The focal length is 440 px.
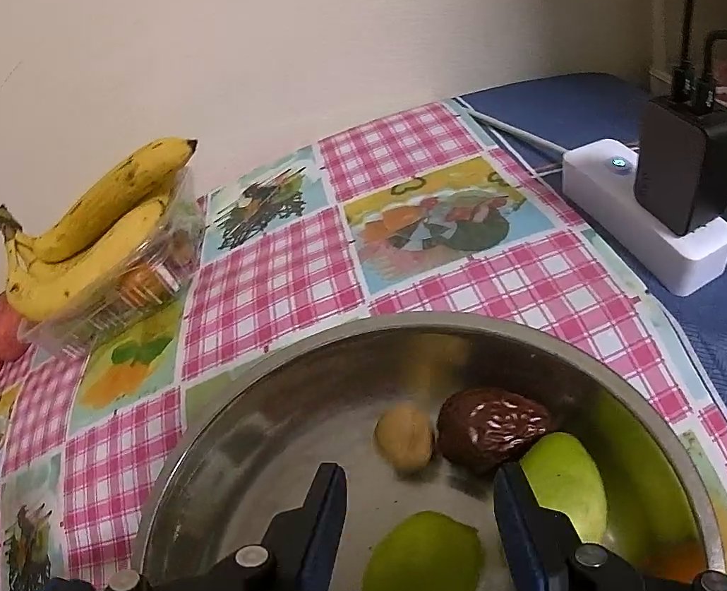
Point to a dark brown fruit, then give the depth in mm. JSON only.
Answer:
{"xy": [493, 430], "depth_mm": 151}

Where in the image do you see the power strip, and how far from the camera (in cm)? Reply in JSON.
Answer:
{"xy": [633, 222], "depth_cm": 20.4}

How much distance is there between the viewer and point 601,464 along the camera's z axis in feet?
0.457

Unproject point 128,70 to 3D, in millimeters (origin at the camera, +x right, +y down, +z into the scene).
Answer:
(-229, -223, 333)

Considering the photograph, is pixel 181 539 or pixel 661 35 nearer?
pixel 181 539

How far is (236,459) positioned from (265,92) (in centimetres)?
33.5

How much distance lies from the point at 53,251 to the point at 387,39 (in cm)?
35.3

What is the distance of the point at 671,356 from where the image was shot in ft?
0.531

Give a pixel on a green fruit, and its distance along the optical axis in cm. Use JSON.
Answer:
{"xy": [423, 578], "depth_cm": 11.4}

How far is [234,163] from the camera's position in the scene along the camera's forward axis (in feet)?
1.368

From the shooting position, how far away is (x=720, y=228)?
0.573 feet

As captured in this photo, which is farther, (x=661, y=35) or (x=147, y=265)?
(x=661, y=35)

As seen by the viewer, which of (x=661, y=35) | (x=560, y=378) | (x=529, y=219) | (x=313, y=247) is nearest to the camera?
(x=560, y=378)

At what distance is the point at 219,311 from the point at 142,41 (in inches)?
11.12

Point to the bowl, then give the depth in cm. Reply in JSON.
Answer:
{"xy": [221, 444], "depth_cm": 18.8}

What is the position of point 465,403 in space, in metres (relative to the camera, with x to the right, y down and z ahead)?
(0.039, 0.042, 0.161)

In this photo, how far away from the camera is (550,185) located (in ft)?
0.895

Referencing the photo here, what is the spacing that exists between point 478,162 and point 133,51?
0.336m

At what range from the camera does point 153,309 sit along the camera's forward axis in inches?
12.72

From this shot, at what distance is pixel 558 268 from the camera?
210mm

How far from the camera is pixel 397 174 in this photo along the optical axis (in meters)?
0.336
